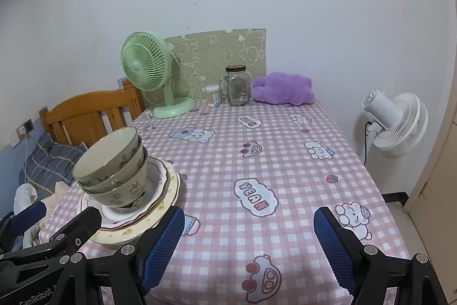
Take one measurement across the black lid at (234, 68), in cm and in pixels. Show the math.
Real size ≈ 7.0 cm
Endpoints: (225, 69), (246, 67)
Size in pixels = √((246 − 225)² + (69 − 67)²) = 21 px
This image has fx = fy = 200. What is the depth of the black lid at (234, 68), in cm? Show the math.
Depth = focal length × real size / size in pixels = 200 × 7.0 / 21 = 66.7 cm
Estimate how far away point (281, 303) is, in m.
0.18
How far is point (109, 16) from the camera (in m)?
0.55
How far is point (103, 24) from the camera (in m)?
0.57
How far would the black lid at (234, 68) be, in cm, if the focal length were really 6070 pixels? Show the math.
Depth = focal length × real size / size in pixels = 6070 × 7.0 / 21 = 2023.3 cm
